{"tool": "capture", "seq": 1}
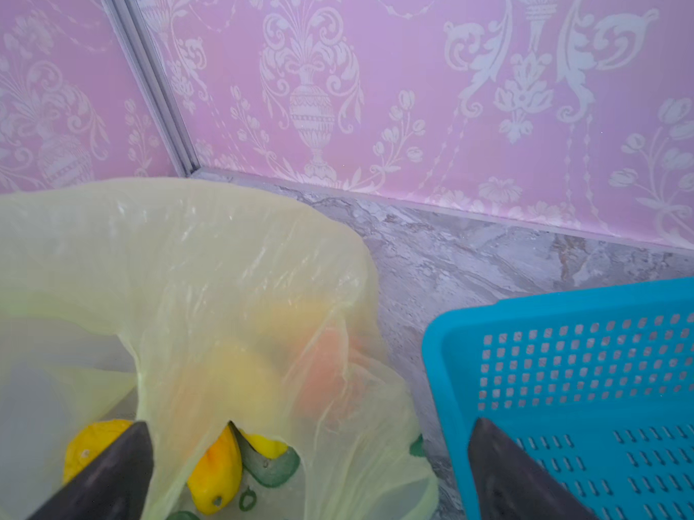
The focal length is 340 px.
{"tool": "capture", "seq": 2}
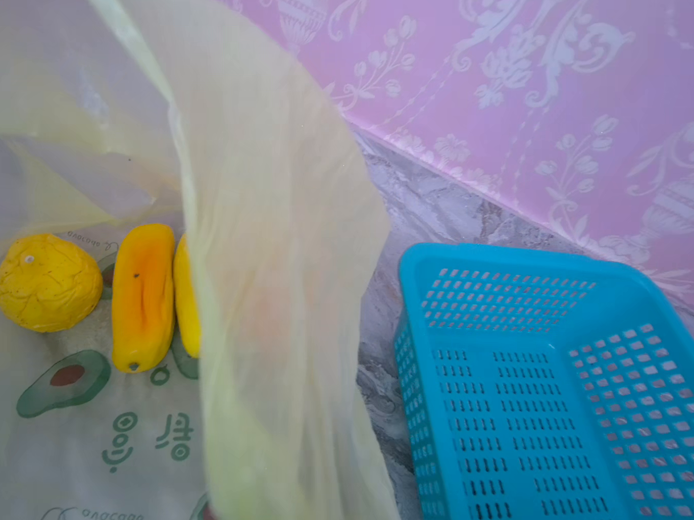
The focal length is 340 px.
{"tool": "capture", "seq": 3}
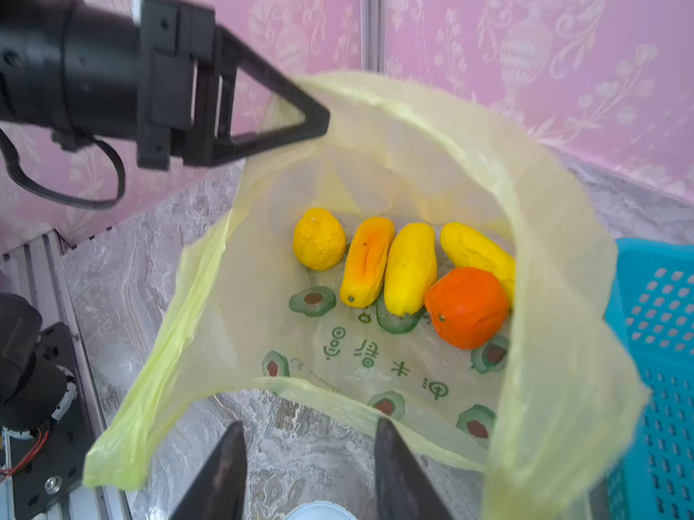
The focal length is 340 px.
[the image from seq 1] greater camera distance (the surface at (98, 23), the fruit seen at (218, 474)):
the surface at (98, 23)
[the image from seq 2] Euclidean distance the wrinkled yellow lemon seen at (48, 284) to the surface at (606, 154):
0.604 m
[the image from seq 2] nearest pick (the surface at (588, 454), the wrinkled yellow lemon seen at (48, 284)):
the wrinkled yellow lemon seen at (48, 284)
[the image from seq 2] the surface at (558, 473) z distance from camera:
0.346 m
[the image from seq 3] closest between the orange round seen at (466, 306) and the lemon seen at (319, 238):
the orange round
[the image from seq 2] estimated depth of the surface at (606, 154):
0.463 m
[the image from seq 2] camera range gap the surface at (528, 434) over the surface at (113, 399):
0.103 m
